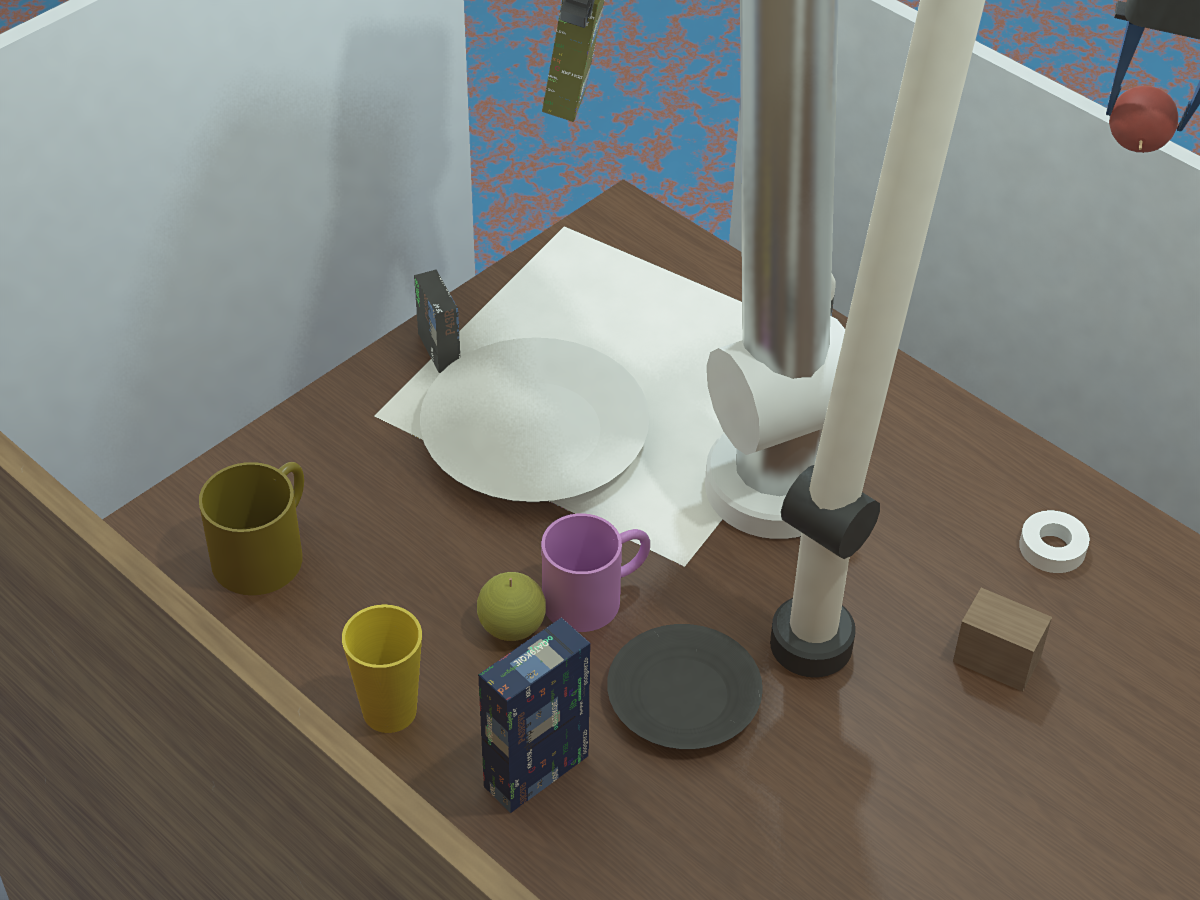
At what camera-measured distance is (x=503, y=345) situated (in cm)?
218.5

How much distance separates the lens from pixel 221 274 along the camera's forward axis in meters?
2.411

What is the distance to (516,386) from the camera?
7.109 ft

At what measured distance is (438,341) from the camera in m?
2.151

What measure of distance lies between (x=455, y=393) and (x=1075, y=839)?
2.569 feet

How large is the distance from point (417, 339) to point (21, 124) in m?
0.468

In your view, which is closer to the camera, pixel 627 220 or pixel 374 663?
pixel 374 663

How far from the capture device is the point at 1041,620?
1.884m

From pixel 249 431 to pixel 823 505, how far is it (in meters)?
0.667

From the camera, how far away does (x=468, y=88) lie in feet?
13.198

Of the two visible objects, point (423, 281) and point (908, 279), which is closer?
point (908, 279)

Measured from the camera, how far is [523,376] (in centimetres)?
217.4

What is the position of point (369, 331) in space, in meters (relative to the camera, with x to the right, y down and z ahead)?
(-0.304, -0.157, 2.687)

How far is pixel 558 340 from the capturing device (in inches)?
86.22

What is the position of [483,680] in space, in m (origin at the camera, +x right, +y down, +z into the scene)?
(-0.097, 0.193, 1.699)

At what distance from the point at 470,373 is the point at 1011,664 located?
0.652 metres

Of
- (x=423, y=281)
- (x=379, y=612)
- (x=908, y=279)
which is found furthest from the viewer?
(x=423, y=281)

